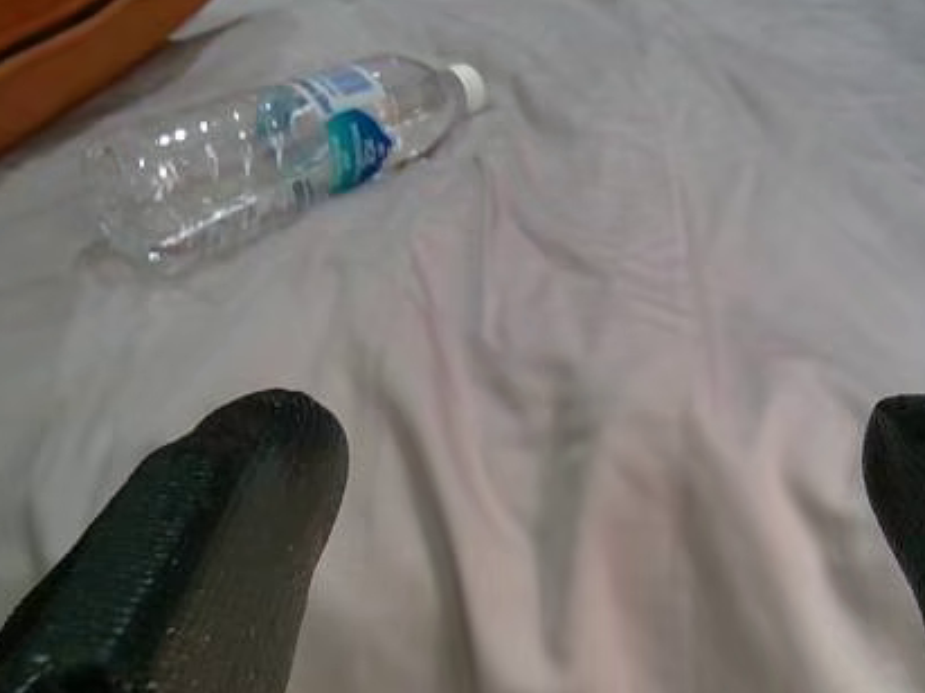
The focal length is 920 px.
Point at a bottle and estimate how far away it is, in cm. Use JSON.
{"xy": [277, 149], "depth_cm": 41.2}
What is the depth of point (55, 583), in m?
0.065
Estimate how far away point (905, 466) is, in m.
0.096
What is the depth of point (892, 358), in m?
0.293
